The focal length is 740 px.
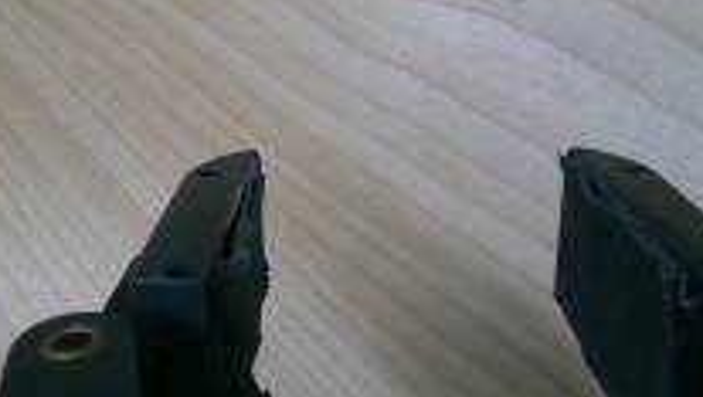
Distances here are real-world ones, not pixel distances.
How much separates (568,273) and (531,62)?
0.192ft

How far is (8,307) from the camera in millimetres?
152

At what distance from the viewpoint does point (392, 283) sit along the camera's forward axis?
134mm

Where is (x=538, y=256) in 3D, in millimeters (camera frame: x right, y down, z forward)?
(32, 10, 129)

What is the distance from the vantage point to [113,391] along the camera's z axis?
0.061 metres

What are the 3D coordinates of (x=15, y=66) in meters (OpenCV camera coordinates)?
(-0.081, -0.032, 0.175)

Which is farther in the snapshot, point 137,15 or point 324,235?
point 137,15

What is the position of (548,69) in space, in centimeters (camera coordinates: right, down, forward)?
(3.8, -2.5, 14.1)

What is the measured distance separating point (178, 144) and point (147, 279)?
90 millimetres

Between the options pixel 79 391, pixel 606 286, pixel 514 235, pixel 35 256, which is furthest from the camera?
pixel 35 256

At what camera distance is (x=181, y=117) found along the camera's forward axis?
15.8 cm

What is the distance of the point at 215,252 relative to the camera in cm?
7.5

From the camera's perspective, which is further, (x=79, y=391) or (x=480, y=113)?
(x=480, y=113)

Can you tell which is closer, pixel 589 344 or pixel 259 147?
pixel 589 344

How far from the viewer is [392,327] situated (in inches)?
5.18

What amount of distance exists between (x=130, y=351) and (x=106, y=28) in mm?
124

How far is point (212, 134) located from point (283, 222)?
26 mm

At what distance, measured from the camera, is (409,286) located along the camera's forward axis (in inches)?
5.24

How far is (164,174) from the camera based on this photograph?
0.154 m

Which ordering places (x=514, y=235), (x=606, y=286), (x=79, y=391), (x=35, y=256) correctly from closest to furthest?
1. (x=79, y=391)
2. (x=606, y=286)
3. (x=514, y=235)
4. (x=35, y=256)

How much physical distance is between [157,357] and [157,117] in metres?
0.096

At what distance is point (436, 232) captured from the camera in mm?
135
